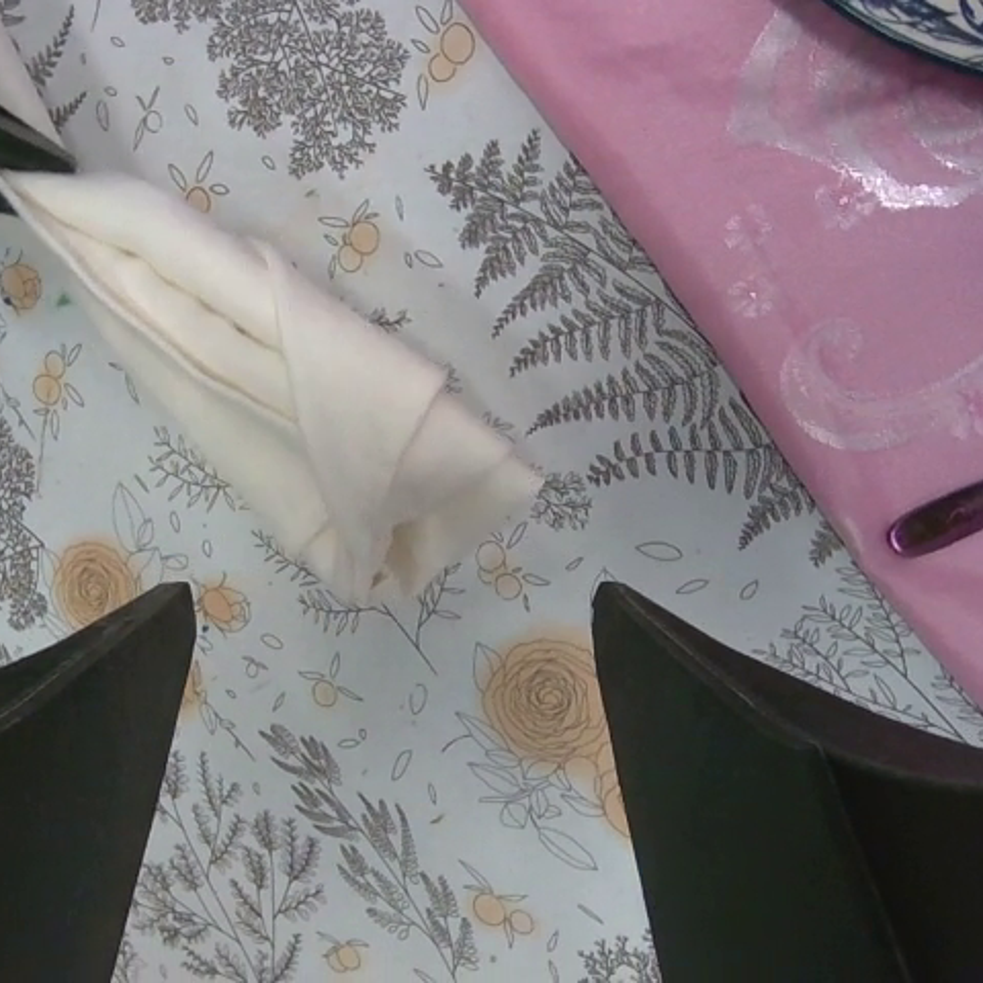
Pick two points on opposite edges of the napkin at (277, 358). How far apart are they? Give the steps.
Actual span: about 13.0 cm
Edge pixels: (118, 175), (452, 560)
Span in pixels = sqrt((452 - 118)^2 + (560 - 175)^2) = 510 px
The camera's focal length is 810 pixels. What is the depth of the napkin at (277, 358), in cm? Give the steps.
Distance = focal length * actual span / span in pixels = 810 * 13.0 / 510 = 20.6 cm
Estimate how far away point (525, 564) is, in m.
0.244
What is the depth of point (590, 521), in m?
0.235
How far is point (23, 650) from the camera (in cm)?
31.9
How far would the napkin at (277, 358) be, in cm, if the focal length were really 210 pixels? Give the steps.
Distance = focal length * actual span / span in pixels = 210 * 13.0 / 510 = 5.4 cm
